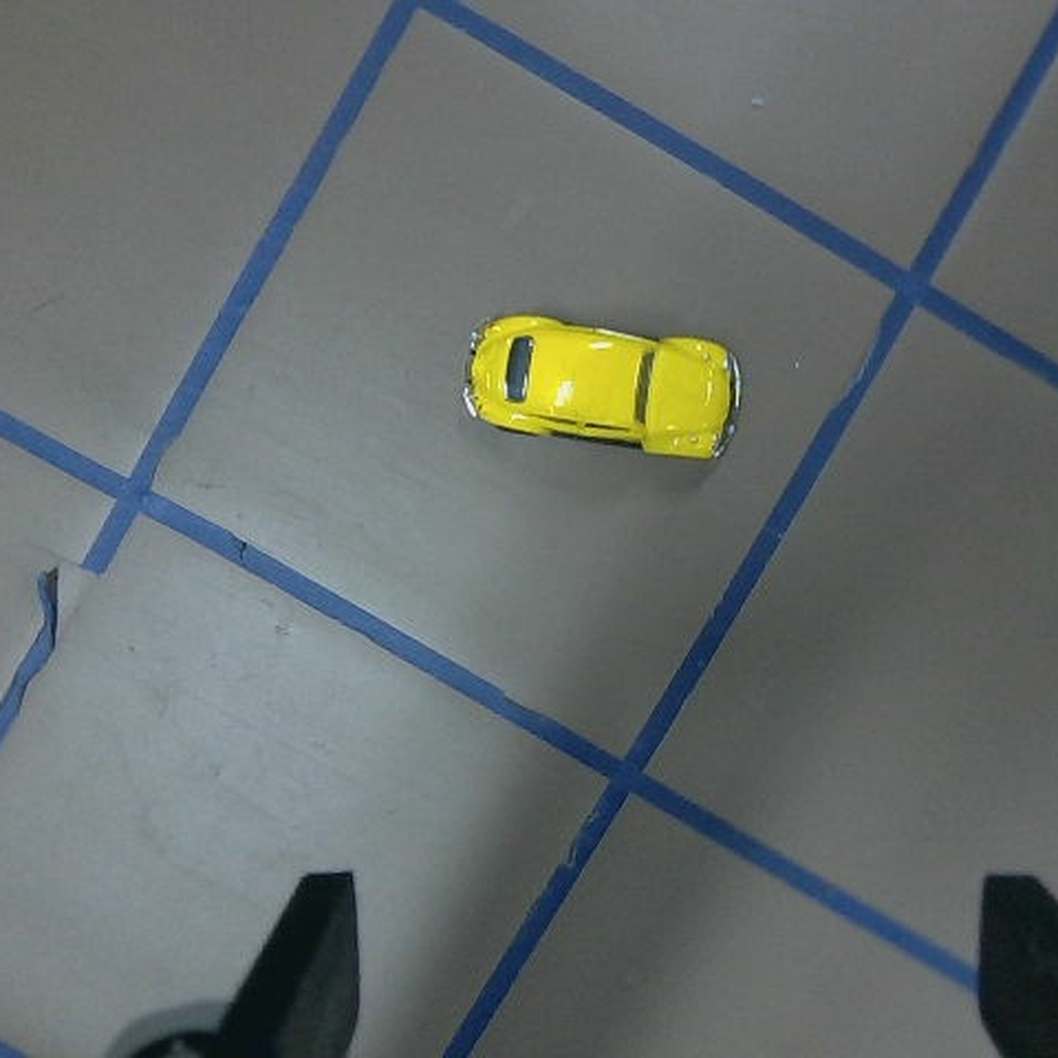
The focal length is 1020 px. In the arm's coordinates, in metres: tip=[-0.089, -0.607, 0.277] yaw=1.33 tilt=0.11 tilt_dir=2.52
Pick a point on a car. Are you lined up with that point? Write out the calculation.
Car: at (547, 375)
Going straight down, the gripper lands at: (590, 658)
Gap right in the image ~ -0.016 m
Gap up in the image ~ 0.116 m
Image right, in the arm's axes = (cos(yaw), sin(yaw)) = (cos(1.33), sin(1.33)) = (0.238, 0.971)
Image up, in the arm's axes = (-sin(yaw), cos(yaw)) = (-0.971, 0.238)
Move = gap right * image right + gap up * image up = -0.016 * (0.238, 0.971) + 0.116 * (-0.971, 0.238) = (-0.116, 0.012) m
New position = tip + move = (-0.089, -0.607) + (-0.116, 0.012) = (-0.205, -0.595) m
Distance to move = sqrt((-0.116)**2 + 0.012**2) = 0.117 m
Lined up (within 0.02 m)? 0.117 >= 0.02, so no
